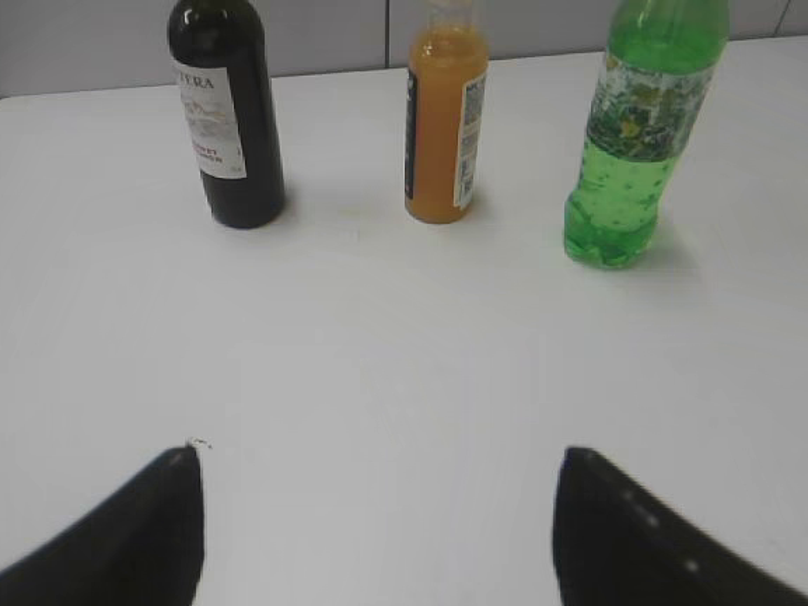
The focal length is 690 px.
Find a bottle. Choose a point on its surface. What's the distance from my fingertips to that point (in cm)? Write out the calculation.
Where the fingertips would meet: at (377, 501), depth ≈ 12.0 cm
Bottle: at (665, 42), depth ≈ 34.4 cm
Ahead = object depth − fingertip depth = 34.4 − 12.0 = 22.4 cm
Right of the fingertips ≈ 14.7 cm
Down from the fingertips ≈ -16.8 cm
Straight-line distance = √(ahead² + right² + down²) = √(22.4² + 14.7² + (-16.8)²) = 31.6 cm
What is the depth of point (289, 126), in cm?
60.6
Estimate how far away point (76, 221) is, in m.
0.52
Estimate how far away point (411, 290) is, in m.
0.47
